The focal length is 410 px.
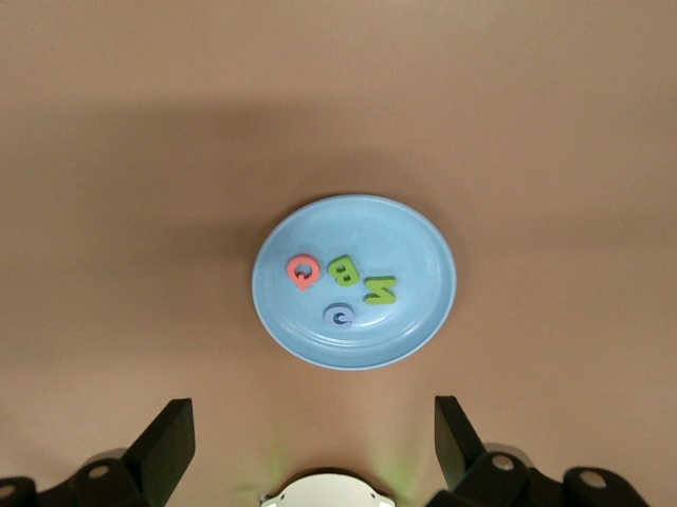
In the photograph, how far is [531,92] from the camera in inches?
13.52

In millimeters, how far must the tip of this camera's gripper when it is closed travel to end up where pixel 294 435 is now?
401

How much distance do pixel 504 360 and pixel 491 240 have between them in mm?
158

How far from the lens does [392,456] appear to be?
0.545 m

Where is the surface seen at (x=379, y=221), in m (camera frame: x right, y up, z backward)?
(0.037, 0.032, -0.391)

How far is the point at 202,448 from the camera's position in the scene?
1.747 feet

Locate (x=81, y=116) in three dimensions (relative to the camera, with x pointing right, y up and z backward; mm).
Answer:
(-221, 119, -347)

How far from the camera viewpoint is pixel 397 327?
44.1cm

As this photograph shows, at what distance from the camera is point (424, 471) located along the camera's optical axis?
55.9cm

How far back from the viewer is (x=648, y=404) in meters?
0.506

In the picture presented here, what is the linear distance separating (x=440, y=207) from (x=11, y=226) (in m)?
0.412

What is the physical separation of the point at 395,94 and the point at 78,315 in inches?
15.54

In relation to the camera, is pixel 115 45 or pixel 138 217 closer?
pixel 115 45

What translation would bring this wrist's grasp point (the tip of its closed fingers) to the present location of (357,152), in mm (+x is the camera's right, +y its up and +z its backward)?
(25, 152, -202)

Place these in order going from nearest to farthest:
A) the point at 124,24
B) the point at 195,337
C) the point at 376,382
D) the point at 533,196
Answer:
1. the point at 124,24
2. the point at 533,196
3. the point at 195,337
4. the point at 376,382

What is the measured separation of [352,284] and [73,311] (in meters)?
0.300

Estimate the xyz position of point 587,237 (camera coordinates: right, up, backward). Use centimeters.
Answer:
(24.5, 1.8, -40.4)

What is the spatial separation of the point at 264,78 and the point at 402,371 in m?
0.342

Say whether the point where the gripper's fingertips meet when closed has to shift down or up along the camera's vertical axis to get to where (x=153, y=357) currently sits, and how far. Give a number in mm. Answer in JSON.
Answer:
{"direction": "down", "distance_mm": 57}

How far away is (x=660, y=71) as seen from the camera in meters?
0.337

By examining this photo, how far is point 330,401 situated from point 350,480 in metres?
0.135

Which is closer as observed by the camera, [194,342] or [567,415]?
[194,342]

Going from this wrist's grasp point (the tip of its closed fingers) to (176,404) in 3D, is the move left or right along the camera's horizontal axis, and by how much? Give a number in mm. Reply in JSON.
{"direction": "left", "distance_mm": 45}

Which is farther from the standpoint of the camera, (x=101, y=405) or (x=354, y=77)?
(x=101, y=405)

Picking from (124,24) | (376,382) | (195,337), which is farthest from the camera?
(376,382)

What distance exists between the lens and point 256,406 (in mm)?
499

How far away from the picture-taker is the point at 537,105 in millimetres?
348
